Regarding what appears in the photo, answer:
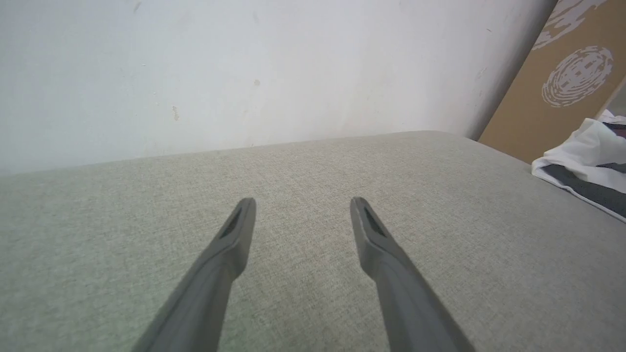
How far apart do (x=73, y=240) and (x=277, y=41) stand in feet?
1.22

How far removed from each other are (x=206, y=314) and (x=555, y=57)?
1.07 meters

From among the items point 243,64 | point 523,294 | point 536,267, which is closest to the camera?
point 523,294

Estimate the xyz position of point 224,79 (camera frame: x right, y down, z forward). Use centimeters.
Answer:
(-13.6, -16.7, 37.1)

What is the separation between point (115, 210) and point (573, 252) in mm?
362

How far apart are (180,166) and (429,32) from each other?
0.60 metres

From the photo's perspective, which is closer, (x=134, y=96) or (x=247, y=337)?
(x=247, y=337)

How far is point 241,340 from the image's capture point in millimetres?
100

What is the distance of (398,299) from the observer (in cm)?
6.2

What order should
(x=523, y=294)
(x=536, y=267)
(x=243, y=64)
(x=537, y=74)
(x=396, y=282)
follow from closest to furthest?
(x=396, y=282) → (x=523, y=294) → (x=536, y=267) → (x=243, y=64) → (x=537, y=74)

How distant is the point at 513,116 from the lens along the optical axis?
80.0 cm

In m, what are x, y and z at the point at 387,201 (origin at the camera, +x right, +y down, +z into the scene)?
(0.067, 0.013, 0.212)

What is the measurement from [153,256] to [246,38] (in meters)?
0.34

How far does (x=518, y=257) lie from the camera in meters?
0.17

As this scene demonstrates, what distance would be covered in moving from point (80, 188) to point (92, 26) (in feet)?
0.74

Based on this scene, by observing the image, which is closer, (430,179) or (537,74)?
(430,179)

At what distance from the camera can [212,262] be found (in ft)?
0.24

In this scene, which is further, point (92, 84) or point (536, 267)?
point (92, 84)

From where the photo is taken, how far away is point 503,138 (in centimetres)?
83.8

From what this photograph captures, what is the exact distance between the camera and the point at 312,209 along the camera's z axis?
185mm

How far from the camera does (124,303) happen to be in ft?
0.34

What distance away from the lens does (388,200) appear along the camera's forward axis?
21.3cm

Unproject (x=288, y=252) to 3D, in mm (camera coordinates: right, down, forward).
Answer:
(-14, 40, 144)
